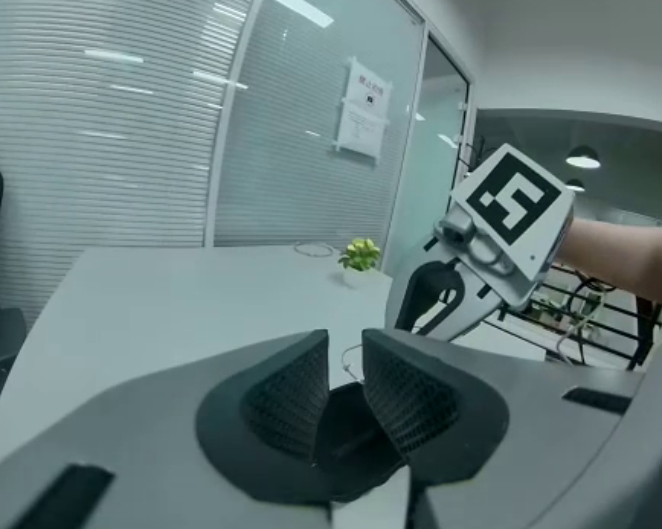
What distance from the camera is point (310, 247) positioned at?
102.7cm

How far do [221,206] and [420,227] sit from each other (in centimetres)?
148.0

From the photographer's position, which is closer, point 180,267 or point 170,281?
point 170,281

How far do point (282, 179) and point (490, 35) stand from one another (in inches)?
108.18

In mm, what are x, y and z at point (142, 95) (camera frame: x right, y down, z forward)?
(-608, -497, 483)

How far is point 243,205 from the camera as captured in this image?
0.848 metres

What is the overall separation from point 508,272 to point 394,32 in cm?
151.2

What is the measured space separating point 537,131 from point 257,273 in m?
3.471

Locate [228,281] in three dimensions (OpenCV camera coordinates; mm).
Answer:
(-282, 52, 614)

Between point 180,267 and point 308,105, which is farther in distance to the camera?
point 308,105

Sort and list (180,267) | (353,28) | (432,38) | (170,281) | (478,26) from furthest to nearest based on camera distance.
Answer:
1. (478,26)
2. (432,38)
3. (353,28)
4. (180,267)
5. (170,281)

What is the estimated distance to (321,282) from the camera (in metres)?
0.719

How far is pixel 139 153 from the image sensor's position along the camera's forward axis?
22.12 inches

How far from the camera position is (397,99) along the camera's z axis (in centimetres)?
107.6

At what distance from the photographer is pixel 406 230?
5.368ft

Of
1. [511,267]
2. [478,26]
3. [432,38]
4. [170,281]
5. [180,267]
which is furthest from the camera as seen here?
[478,26]

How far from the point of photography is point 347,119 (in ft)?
3.099

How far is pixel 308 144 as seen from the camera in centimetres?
89.9

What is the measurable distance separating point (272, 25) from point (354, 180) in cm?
80.8

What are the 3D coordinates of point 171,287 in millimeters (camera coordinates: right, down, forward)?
(-394, 69, 519)

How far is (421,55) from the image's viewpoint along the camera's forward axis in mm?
1031

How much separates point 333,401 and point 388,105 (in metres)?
1.328
